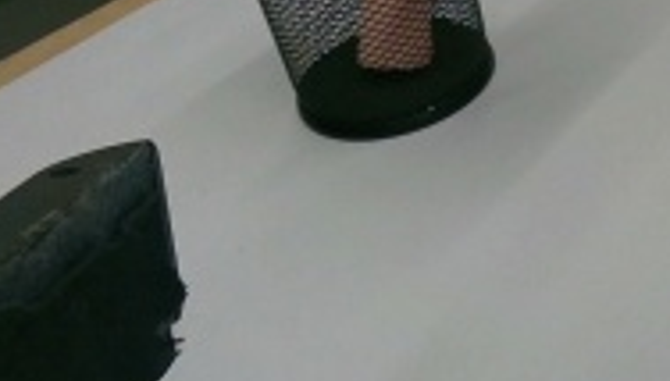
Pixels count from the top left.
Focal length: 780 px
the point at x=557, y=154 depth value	10.1in.
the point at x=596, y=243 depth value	8.6in.
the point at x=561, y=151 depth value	10.1in.
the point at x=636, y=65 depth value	11.1in.
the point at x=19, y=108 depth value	16.6in.
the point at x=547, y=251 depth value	8.7in.
